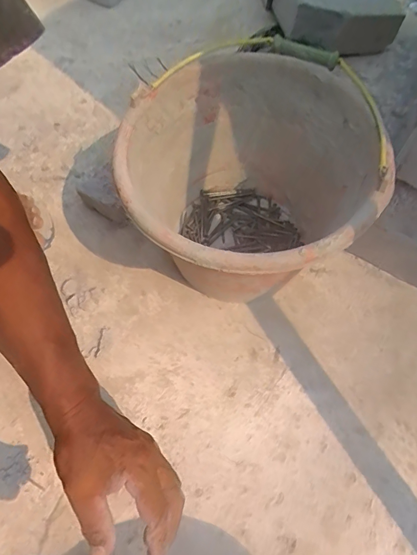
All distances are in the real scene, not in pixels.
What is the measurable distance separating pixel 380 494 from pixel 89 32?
3.051 feet

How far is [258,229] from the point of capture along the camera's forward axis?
1.810ft

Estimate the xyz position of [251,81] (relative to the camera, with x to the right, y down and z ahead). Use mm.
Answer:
(50, -228, 445)

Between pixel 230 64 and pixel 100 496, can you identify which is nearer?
pixel 100 496

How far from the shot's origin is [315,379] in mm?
468

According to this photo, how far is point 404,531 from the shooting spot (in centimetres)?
40.5

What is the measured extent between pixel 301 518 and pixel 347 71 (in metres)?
0.49

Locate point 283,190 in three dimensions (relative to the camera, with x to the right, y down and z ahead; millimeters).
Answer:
(110, -127, 561)

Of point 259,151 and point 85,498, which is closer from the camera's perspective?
point 85,498

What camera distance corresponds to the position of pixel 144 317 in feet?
1.65

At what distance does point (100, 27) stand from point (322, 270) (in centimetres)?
68.9

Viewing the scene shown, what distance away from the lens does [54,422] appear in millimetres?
312

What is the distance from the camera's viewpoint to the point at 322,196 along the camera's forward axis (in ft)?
1.64

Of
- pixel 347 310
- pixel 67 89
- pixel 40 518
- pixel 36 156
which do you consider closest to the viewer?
pixel 40 518

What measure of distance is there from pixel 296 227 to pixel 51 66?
1.854 feet

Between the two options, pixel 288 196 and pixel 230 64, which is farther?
pixel 288 196

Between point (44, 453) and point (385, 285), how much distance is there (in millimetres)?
476

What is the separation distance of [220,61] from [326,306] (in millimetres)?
329

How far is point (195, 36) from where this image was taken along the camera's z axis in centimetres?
77.1

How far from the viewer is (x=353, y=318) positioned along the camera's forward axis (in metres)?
0.50

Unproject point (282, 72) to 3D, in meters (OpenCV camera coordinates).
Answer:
(0.083, -0.230, 0.430)

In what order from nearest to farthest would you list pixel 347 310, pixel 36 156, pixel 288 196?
1. pixel 347 310
2. pixel 288 196
3. pixel 36 156

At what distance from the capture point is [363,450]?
436mm
